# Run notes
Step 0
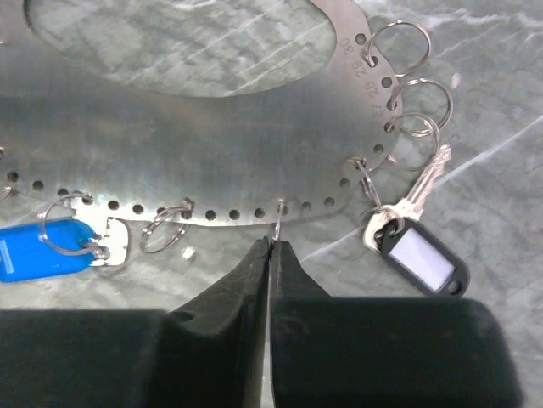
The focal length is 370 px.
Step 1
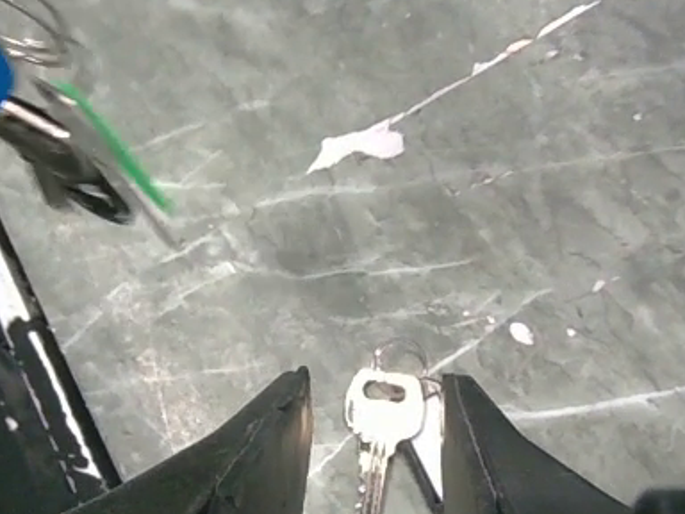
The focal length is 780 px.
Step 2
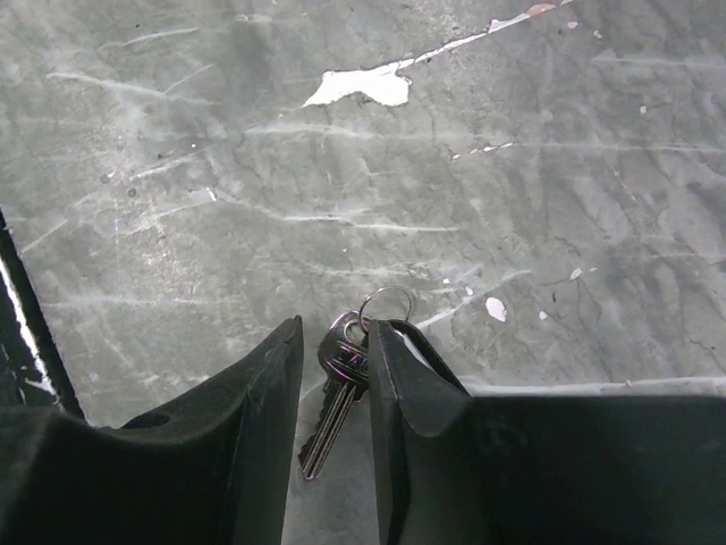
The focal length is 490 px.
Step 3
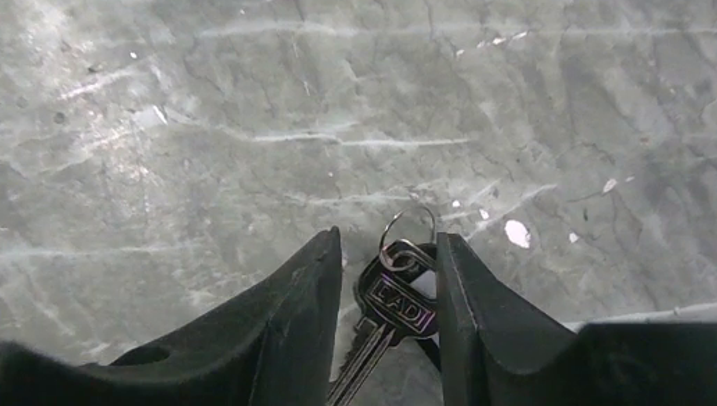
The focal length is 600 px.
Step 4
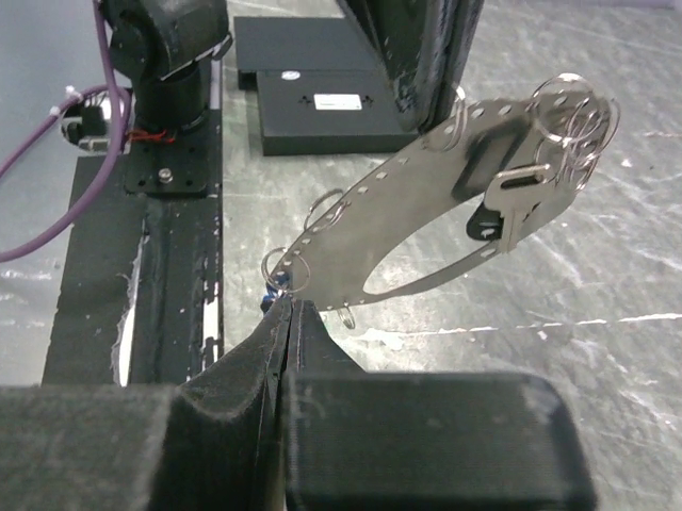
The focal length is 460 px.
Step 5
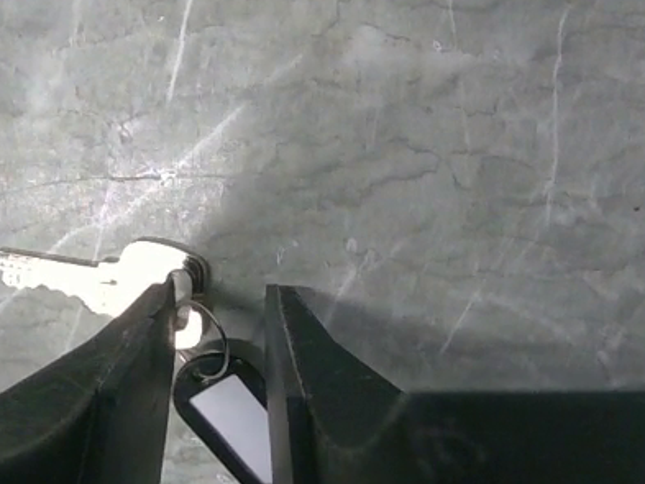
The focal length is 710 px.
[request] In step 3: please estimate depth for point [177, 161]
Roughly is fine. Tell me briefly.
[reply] About 16 cm.
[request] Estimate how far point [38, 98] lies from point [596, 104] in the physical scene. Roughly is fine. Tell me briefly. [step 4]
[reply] Close to 48 cm.
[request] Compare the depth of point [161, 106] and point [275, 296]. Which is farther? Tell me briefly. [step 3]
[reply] Looks like point [161, 106].
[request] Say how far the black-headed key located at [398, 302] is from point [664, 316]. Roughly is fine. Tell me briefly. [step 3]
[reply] Roughly 7 cm in a straight line.
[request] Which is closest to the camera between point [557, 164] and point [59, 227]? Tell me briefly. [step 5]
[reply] Point [557, 164], by the look of it.
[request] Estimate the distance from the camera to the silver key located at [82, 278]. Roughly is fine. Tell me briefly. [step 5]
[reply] The depth is 16 cm.
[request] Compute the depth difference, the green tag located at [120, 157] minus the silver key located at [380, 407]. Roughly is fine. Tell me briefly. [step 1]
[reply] Close to 4 cm.
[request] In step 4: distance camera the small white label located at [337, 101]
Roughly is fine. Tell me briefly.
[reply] That's 46 cm.
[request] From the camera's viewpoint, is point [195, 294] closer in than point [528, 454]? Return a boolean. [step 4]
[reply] false
